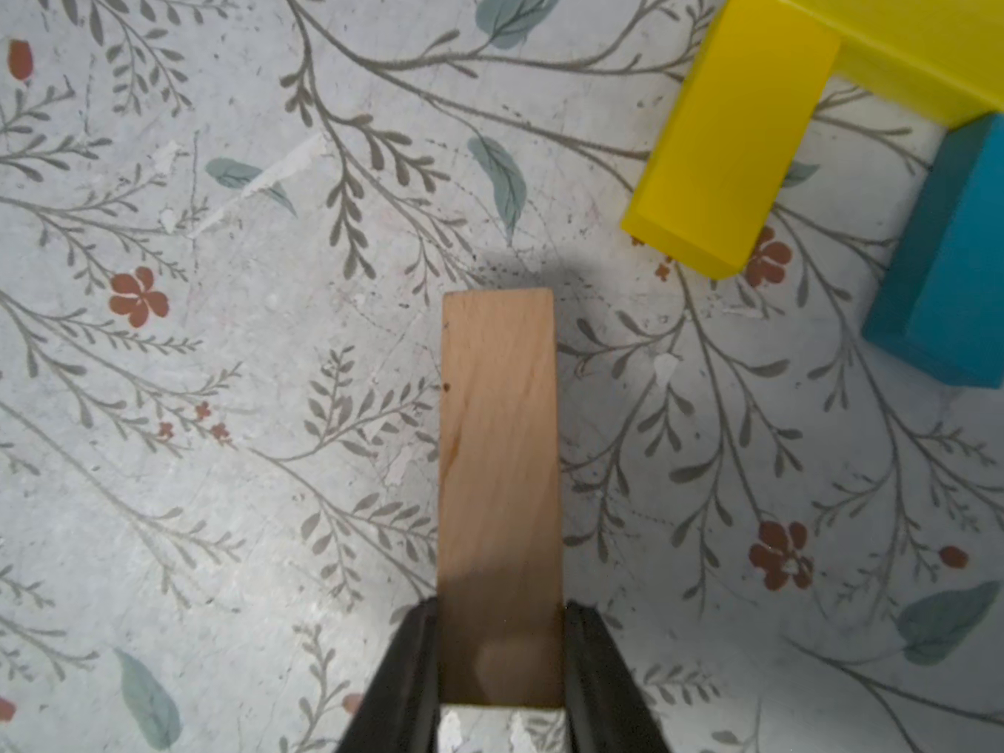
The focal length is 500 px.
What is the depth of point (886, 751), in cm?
13.7
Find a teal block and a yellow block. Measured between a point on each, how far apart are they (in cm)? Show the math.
Teal block: at (1001, 195), depth ≈ 12.5 cm
Yellow block: at (754, 84), depth ≈ 12.1 cm
Offset across the image ≈ 6.9 cm
Depth offset = 12.5 − 12.1 = 0.4 cm
Total distance = √(offset across the image² + depth offset²) = √(6.9² + 0.4²) = 6.9 cm
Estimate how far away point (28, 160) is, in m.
0.12
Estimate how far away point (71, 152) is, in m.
0.12
